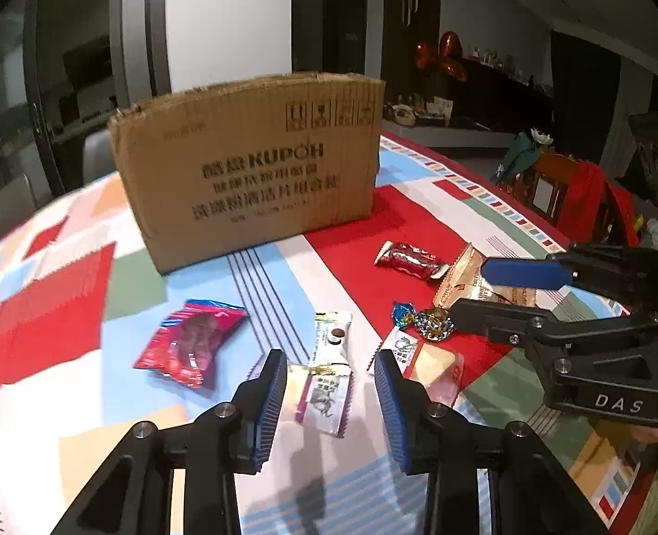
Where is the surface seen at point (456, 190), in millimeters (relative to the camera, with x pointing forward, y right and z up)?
(388, 191, 118)

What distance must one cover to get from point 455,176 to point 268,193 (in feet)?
1.096

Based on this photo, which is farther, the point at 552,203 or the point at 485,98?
the point at 485,98

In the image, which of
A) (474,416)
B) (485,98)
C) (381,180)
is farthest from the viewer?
(485,98)

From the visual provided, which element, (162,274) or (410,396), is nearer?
(410,396)

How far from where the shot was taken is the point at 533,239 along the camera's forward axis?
30.0cm

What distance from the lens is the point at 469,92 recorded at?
2.338m

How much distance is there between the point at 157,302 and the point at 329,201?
0.611ft

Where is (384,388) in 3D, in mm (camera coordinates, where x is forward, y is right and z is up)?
(99, 21, -45)

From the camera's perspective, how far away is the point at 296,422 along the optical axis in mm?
149

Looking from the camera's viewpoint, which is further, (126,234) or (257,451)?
(126,234)

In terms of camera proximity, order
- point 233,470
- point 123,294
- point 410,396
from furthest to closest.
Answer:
point 123,294, point 410,396, point 233,470

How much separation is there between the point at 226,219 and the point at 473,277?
0.687 ft

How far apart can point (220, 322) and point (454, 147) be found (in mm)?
3034

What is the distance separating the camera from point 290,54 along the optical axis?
1.122 metres

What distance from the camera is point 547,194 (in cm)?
51.3

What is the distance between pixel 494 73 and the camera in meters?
2.279

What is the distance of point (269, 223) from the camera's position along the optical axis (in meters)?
0.260

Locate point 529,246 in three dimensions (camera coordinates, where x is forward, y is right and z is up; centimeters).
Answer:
(28.9, 24.8, 2.9)

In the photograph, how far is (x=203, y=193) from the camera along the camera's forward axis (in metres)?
0.211

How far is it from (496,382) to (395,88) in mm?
2738

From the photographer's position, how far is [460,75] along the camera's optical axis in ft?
6.421

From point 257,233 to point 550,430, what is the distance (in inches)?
11.69
